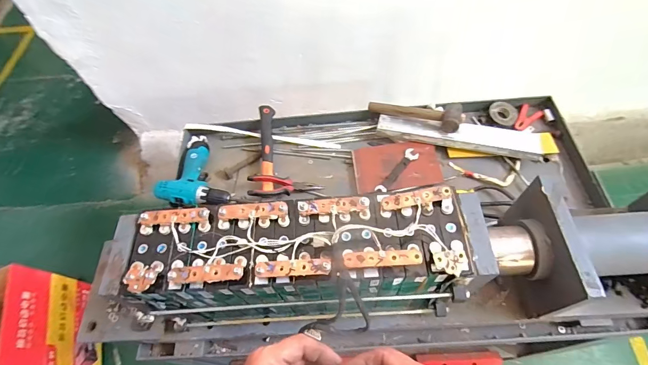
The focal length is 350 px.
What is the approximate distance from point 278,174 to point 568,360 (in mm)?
1256

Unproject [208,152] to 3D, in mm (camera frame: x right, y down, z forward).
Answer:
(-325, -84, 977)

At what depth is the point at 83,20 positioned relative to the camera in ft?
4.223

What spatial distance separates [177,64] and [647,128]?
2.159 metres

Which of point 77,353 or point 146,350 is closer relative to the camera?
point 146,350

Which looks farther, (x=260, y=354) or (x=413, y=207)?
(x=413, y=207)

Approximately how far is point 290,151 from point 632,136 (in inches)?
65.87

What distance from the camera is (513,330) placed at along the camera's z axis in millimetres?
701

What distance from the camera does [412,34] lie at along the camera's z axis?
133.8 cm

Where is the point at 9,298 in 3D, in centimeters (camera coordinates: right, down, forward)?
(-96.5, 35.4, 107.0)

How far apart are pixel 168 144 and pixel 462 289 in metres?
1.605

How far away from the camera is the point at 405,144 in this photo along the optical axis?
0.927 m

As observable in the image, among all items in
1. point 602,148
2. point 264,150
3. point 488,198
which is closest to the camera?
point 488,198

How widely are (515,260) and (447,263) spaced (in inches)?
6.30

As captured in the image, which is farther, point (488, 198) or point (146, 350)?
point (488, 198)

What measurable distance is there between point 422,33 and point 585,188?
2.668 ft

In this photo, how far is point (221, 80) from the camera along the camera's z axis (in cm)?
160.9

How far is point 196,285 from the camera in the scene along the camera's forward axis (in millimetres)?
497

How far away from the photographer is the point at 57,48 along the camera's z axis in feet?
4.297

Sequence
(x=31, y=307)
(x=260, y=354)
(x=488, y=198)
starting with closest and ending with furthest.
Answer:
(x=260, y=354) < (x=488, y=198) < (x=31, y=307)

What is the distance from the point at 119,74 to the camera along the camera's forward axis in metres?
1.491

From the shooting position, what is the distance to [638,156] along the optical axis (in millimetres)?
1644

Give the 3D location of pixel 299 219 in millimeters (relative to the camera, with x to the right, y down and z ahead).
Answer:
(-37, 56, 532)
